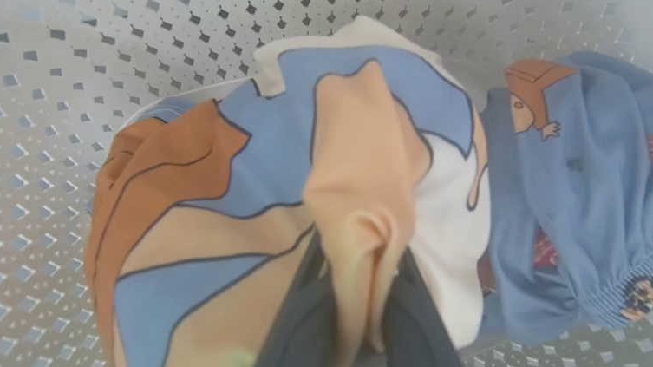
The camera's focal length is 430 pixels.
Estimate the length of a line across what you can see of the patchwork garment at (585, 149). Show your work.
Physical size ~ 11.8 cm
Endpoints: (585, 52), (587, 321)
Size in pixels = sqrt((587 - 585)**2 + (321 - 52)**2) = 269 px
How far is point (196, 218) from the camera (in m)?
0.110
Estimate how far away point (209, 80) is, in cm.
23.2
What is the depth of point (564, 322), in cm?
17.5
